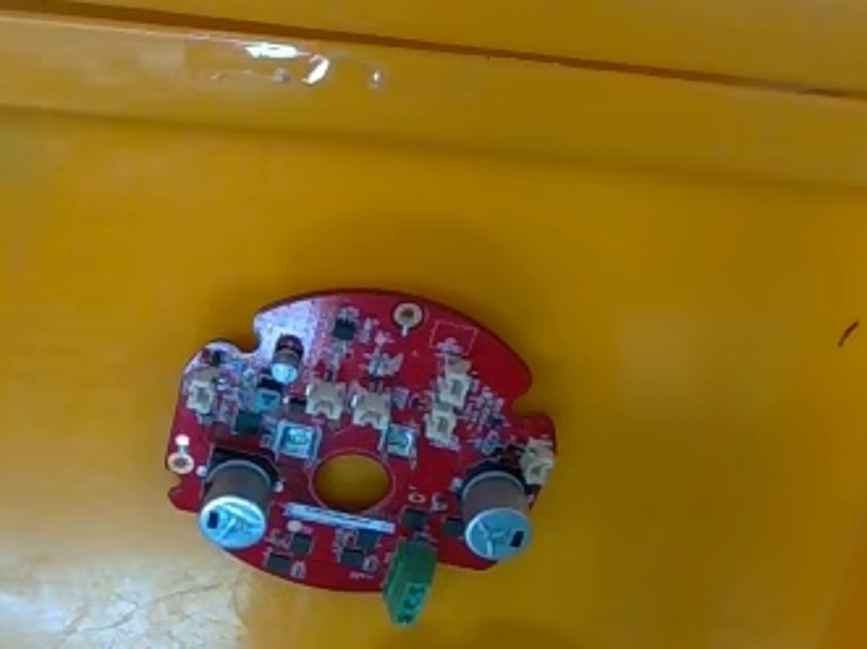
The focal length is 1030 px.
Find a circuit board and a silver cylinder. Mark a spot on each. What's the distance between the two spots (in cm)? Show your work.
Circuit board: at (433, 401), depth ≈ 24.2 cm
Silver cylinder: at (237, 501), depth ≈ 23.8 cm
Difference in the image plane ≈ 5.1 cm
Depth difference = 24.2 - 23.8 = 0.4 cm
Straight-line distance = sqrt(difference in the image plane^2 + depth difference^2) = sqrt(5.1^2 + 0.4^2) = 5.1 cm
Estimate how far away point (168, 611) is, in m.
0.276
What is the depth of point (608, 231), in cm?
24.2
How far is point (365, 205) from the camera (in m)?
0.236
